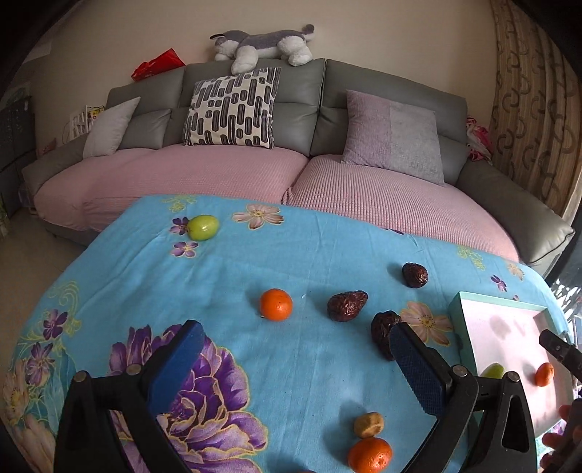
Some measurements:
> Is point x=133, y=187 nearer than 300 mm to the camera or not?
No.
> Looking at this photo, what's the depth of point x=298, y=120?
About 832 mm.
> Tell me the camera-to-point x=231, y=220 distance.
About 363 mm.
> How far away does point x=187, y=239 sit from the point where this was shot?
About 318 mm.
